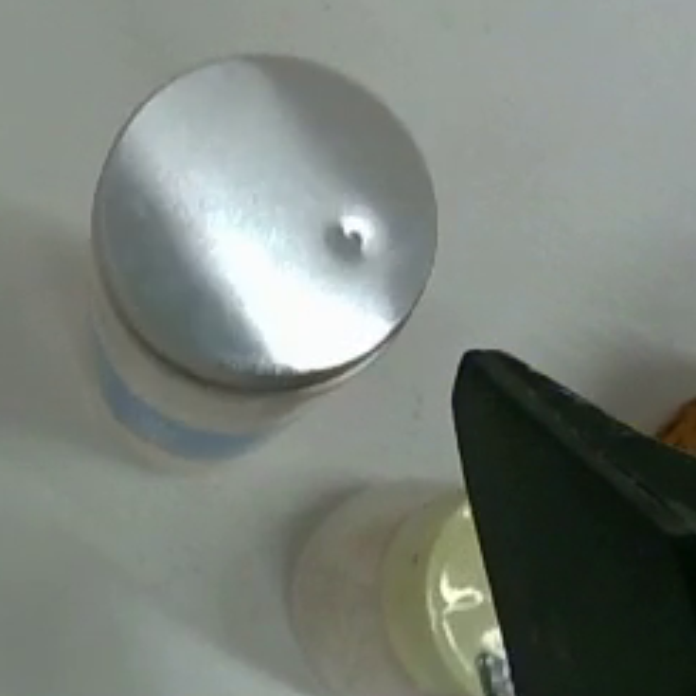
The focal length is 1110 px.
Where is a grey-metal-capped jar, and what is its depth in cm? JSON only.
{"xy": [268, 194], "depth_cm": 18.2}
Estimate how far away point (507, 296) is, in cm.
34.2
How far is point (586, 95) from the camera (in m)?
0.365
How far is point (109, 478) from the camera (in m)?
0.315
